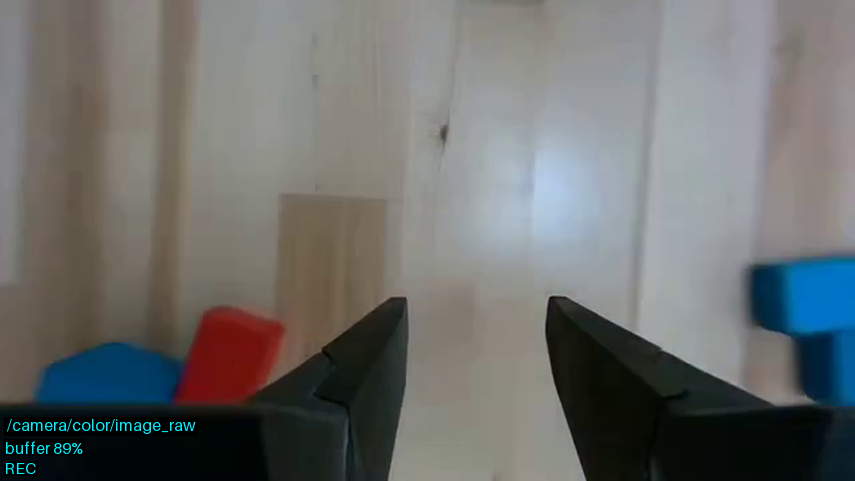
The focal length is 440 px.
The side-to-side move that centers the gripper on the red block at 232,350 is 7 centimeters to the left.
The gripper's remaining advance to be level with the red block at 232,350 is 2 centimeters.
